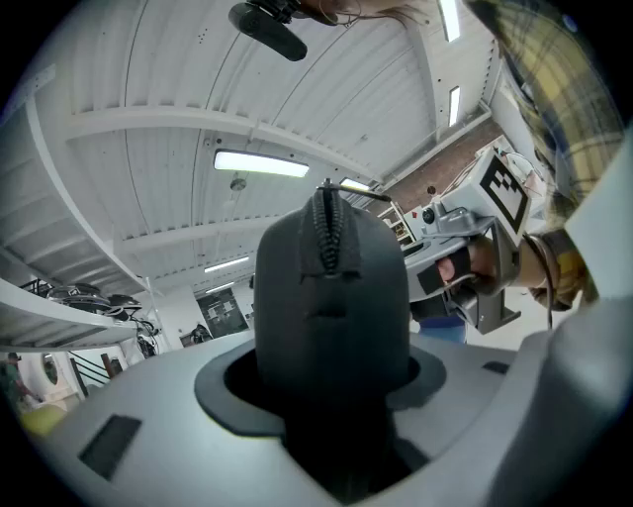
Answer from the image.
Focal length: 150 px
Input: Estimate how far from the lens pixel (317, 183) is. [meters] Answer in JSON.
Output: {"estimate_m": 2.99}
